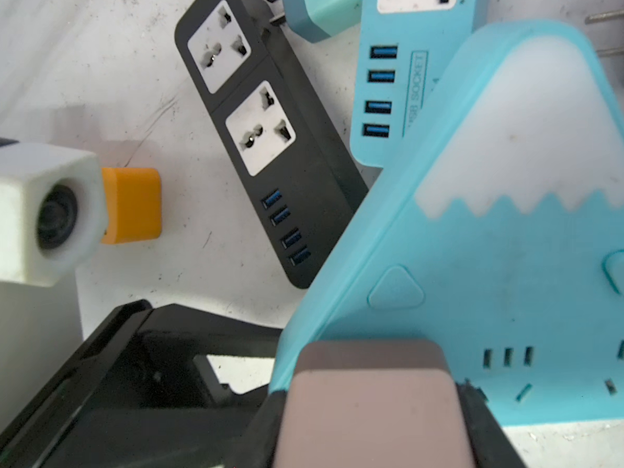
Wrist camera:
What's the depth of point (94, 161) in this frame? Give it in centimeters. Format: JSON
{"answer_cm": 12.0}
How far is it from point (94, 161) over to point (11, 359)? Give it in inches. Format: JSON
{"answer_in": 2.3}
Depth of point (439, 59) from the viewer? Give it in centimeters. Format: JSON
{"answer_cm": 13.1}
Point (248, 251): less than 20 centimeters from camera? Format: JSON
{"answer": false}
